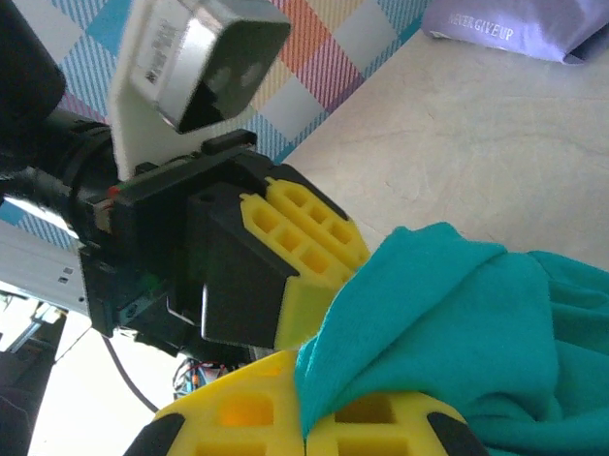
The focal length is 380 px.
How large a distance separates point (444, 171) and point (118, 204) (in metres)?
0.365

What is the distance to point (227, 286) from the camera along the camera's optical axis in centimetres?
13.7

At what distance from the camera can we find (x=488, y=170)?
376 mm

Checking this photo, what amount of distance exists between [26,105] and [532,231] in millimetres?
347

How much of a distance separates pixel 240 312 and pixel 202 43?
8.9 centimetres

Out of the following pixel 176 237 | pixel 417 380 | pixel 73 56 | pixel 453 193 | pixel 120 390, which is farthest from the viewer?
pixel 120 390

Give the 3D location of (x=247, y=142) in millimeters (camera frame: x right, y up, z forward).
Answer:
(-29, 43, 193)

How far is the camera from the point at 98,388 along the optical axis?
680 millimetres

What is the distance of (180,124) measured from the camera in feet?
0.382

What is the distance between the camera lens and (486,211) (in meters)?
0.355

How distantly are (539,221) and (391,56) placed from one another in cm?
40.1

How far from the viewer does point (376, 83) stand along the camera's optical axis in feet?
1.955

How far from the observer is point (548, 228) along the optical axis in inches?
12.17

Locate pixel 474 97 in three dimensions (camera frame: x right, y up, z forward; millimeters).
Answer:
(197, 152, 442)

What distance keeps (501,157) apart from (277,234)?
0.321m

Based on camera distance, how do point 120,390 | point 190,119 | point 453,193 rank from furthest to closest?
point 120,390 → point 453,193 → point 190,119

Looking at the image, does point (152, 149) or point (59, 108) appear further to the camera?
point (59, 108)

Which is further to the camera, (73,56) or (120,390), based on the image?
(120,390)

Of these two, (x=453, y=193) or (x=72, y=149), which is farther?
(x=453, y=193)

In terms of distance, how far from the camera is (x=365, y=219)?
45.4 centimetres

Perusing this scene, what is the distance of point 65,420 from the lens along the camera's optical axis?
701 mm

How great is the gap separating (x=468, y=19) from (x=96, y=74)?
0.516 meters

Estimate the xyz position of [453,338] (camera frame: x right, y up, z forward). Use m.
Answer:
(0.034, -0.025, 0.086)
